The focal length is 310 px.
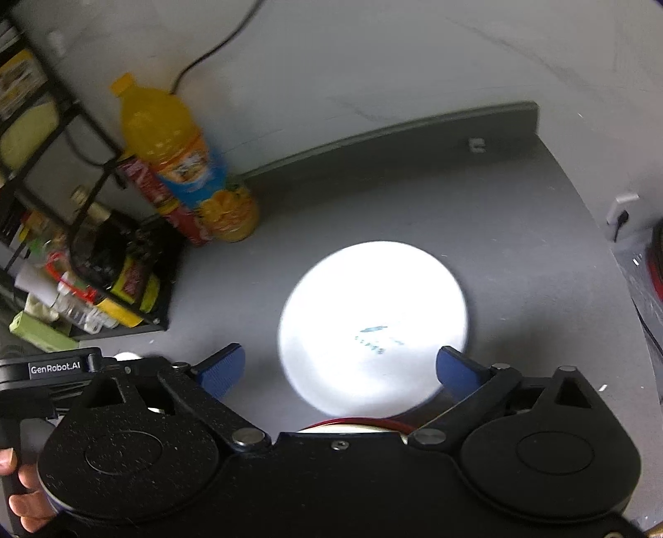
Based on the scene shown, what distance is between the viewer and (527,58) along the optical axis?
10.09 inches

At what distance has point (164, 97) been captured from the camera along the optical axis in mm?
253

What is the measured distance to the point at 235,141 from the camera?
0.371 m

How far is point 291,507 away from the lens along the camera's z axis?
3.8 centimetres

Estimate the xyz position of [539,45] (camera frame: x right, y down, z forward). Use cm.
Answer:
(24.0, -27.4, 23.6)

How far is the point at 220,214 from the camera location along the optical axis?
366 mm

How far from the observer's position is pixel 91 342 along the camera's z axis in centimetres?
44.5

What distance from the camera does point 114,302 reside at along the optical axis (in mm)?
309

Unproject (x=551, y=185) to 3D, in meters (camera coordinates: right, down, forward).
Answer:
(0.249, -0.102, 0.292)

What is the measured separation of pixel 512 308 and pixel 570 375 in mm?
197

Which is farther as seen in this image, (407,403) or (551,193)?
(551,193)

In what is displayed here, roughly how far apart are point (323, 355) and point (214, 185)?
23.3cm

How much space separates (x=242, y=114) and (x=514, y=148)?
35.3 centimetres

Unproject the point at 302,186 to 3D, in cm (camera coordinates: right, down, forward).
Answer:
(-5.4, -12.0, 42.4)

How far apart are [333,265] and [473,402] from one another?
24.2cm

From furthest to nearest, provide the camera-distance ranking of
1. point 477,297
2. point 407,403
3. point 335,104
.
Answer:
point 335,104, point 477,297, point 407,403

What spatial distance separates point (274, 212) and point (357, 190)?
0.122 m

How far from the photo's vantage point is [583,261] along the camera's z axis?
0.785ft

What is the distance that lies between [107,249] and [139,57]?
250 millimetres

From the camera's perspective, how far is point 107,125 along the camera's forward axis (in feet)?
0.992

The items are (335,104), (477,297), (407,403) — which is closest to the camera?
(407,403)

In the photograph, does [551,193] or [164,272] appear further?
[164,272]

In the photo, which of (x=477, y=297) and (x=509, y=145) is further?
(x=509, y=145)
